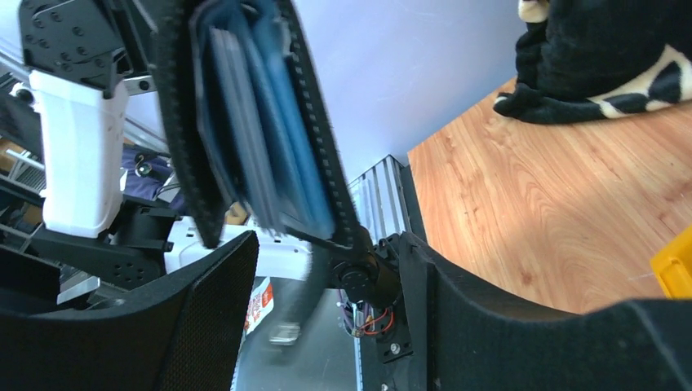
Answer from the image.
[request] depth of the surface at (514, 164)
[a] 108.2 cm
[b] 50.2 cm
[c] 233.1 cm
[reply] b
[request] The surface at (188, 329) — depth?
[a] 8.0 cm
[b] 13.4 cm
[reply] a
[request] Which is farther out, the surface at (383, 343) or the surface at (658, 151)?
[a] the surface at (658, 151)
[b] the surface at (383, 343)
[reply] b
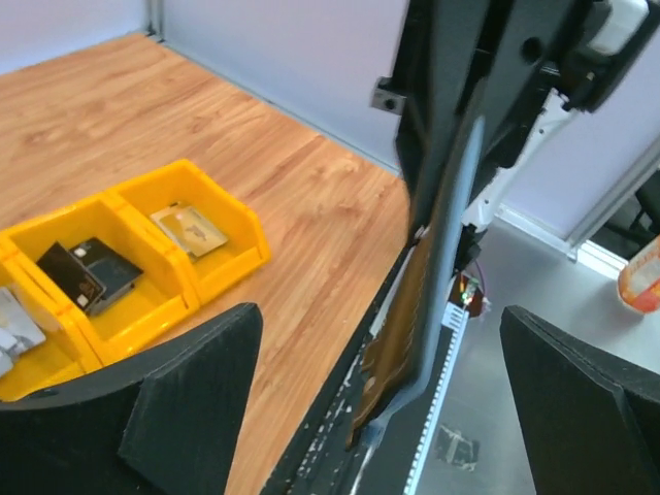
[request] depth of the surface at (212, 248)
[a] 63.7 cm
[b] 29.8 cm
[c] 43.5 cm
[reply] a
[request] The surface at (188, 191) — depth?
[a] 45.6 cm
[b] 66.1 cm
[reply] b
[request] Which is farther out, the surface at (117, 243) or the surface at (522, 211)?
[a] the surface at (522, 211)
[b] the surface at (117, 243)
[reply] a
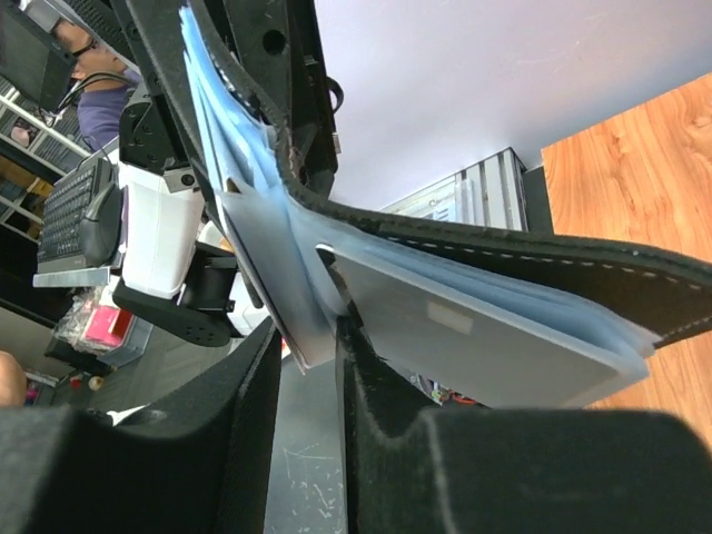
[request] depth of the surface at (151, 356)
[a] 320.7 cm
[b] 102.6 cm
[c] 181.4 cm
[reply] a
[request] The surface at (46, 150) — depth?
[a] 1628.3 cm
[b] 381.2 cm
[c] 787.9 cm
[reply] b
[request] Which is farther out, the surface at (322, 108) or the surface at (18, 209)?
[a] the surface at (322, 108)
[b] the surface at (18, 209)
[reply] b
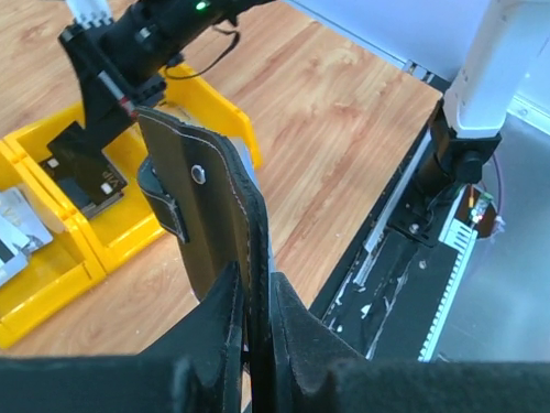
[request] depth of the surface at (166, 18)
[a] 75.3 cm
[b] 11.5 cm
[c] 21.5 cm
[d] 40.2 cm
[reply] d
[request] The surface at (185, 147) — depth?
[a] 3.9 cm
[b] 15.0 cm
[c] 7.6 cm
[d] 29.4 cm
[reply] b
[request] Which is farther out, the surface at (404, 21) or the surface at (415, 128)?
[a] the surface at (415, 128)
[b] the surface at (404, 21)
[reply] b
